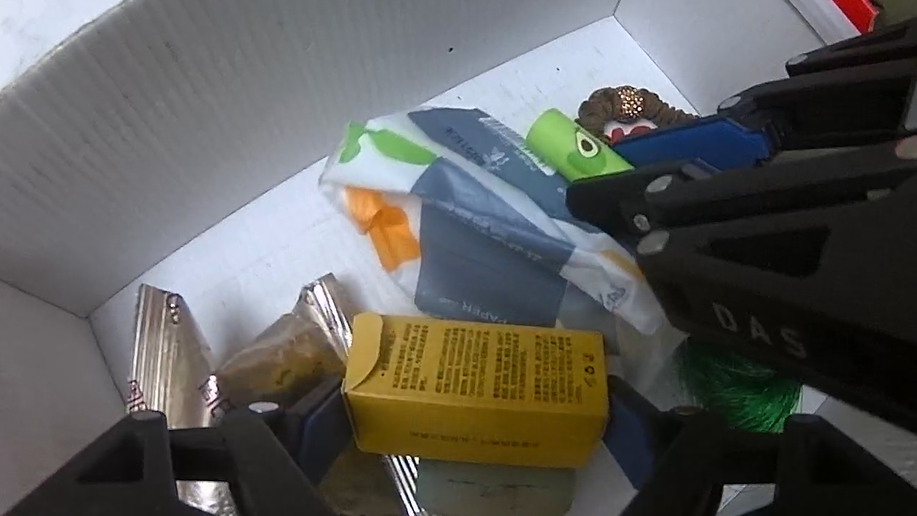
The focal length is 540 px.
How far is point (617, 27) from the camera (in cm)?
23.6
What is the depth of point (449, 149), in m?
0.15
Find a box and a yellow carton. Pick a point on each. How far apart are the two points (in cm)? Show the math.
Box: pixel (163, 142), depth ≈ 13.8 cm
Yellow carton: pixel (453, 391), depth ≈ 13.6 cm
Difference across the image ≈ 11.1 cm
Depth difference = 13.8 - 13.6 = 0.2 cm
Straight-line distance = sqrt(difference across the image^2 + depth difference^2) = sqrt(11.1^2 + 0.2^2) = 11.1 cm
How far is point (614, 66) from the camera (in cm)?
22.9
